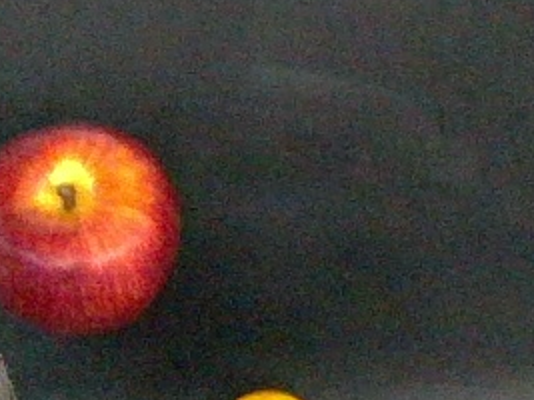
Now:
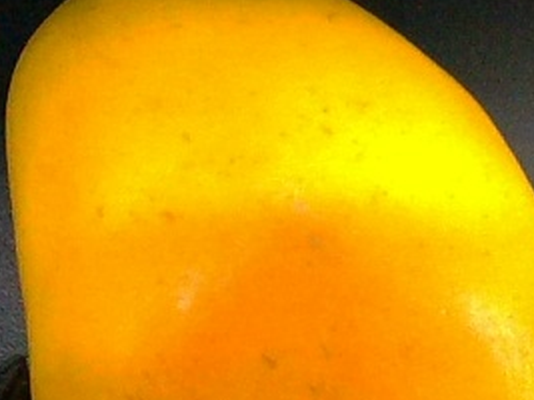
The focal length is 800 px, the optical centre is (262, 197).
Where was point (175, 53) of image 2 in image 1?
out of view
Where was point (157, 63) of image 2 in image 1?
out of view
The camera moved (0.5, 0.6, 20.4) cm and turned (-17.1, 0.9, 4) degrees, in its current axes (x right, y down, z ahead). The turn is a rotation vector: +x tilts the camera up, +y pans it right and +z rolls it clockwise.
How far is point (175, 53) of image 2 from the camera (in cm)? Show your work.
In image 1: out of view, so can't triangulate
Estimated depth ~ 8.0 cm
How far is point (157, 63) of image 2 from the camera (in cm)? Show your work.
In image 1: out of view, so can't triangulate
Estimated depth ~ 7.9 cm
